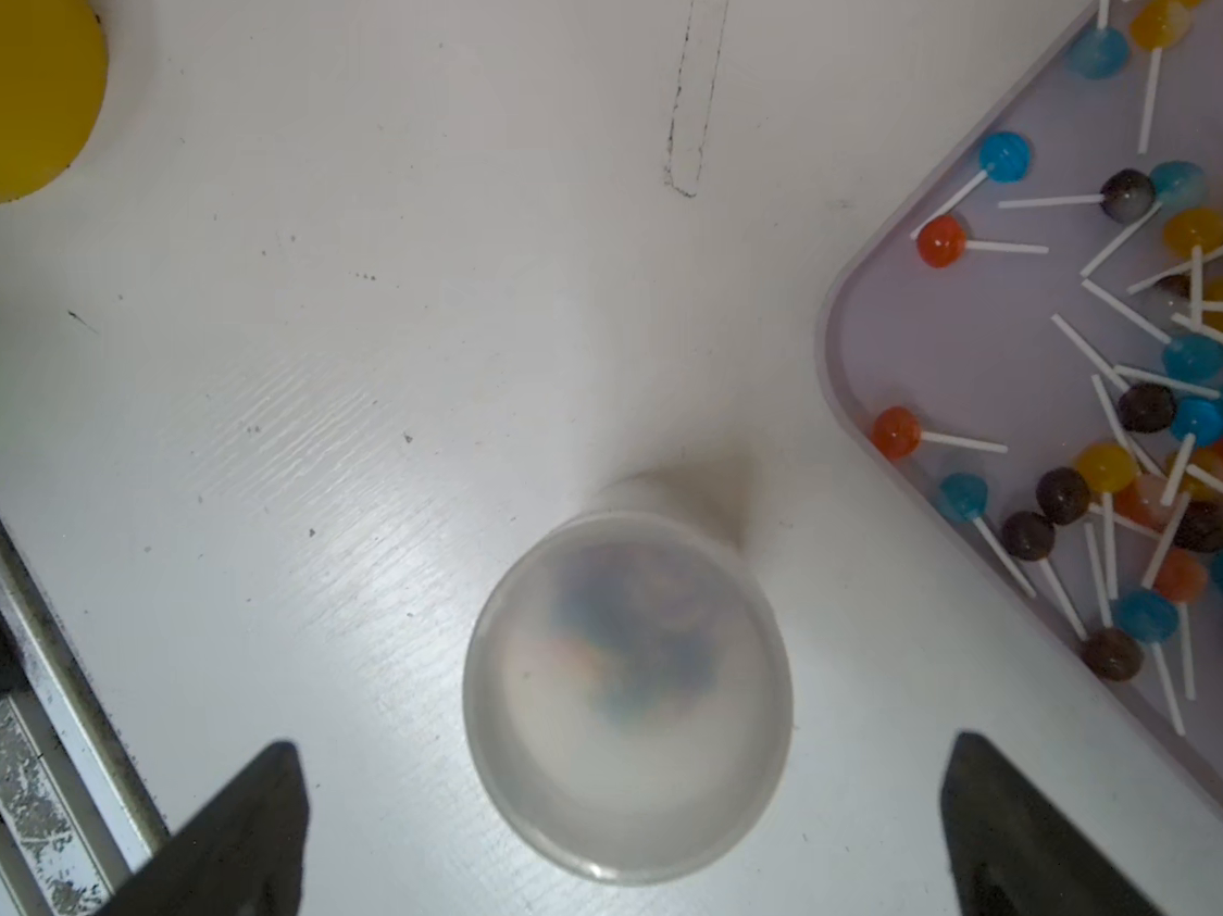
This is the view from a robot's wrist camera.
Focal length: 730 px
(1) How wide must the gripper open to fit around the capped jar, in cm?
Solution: 5 cm
